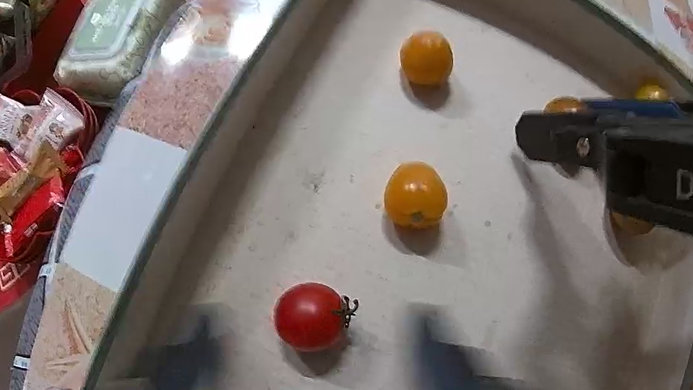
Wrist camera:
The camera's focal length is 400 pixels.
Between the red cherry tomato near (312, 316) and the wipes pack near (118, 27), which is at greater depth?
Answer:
the wipes pack
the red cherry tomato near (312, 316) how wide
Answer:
approximately 0.023 m
